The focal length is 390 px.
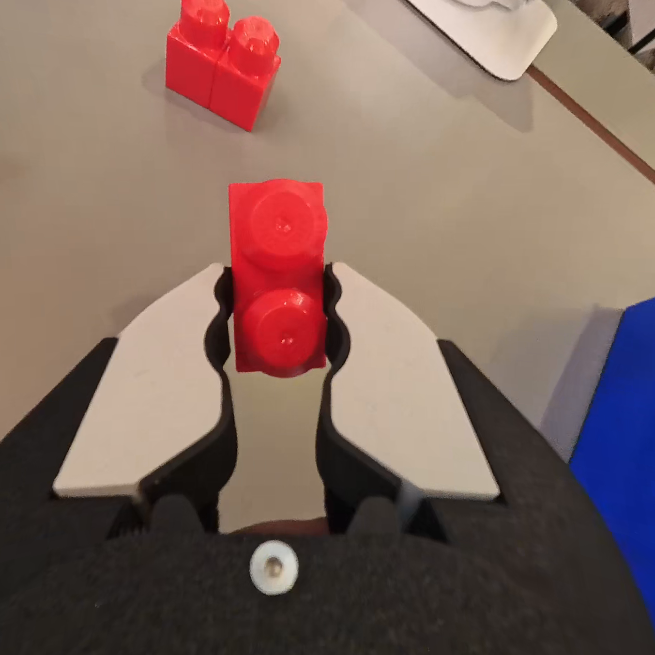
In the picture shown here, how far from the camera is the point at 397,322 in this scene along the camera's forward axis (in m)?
0.10

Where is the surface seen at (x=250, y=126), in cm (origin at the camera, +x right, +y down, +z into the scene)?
(-5.3, -13.7, 24.6)

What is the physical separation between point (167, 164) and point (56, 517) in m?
0.22

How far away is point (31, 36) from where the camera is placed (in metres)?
0.20

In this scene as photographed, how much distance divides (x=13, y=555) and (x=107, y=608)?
1.8 cm

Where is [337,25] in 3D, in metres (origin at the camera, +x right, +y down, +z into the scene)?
(0.007, -0.258, 0.312)

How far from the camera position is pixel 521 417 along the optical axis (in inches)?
3.20

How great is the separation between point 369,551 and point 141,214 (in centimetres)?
21.4

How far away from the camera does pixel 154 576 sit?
4.9 cm

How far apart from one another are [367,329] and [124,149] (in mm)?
206

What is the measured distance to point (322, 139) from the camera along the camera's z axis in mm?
275

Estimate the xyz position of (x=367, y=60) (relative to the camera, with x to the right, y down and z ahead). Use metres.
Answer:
(0.031, -0.225, 0.315)

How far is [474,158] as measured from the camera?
13.11 inches

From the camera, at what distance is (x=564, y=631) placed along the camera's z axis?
5.1 cm

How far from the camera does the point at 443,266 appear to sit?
28.9 cm

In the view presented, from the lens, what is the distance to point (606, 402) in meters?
0.29
